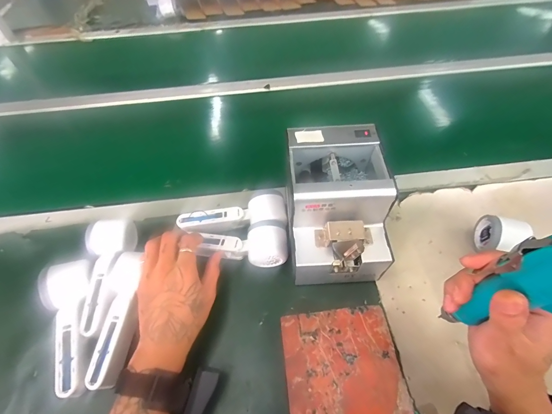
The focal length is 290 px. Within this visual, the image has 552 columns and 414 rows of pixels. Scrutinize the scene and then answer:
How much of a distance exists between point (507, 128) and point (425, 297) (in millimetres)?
1082

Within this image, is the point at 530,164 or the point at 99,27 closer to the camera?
the point at 530,164

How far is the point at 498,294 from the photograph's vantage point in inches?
8.43

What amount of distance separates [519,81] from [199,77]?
1020 millimetres

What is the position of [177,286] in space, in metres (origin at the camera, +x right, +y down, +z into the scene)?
(-0.114, 0.092, 0.335)

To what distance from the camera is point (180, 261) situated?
13.73 inches

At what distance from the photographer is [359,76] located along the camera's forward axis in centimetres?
71.2

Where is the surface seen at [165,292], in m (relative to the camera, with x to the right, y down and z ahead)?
(-0.127, 0.098, 0.333)

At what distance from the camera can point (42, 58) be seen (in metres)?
0.868

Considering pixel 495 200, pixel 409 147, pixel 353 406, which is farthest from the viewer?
pixel 409 147

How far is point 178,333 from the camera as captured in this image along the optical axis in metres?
0.327

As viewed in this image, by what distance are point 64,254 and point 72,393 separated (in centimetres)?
20.6

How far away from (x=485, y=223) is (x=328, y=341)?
29.3cm

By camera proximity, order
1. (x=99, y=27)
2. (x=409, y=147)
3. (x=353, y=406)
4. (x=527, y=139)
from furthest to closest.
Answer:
(x=409, y=147), (x=527, y=139), (x=99, y=27), (x=353, y=406)

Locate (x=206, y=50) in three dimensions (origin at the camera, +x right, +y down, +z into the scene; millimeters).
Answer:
(-236, -532, 988)

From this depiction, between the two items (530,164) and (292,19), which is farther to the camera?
(292,19)

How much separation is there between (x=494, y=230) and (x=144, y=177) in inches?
33.82

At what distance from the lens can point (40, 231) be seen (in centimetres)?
46.7

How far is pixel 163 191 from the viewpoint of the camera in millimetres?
923

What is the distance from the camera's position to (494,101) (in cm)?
100.8

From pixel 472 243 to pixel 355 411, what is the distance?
309 mm

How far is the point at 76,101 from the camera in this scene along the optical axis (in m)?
0.685
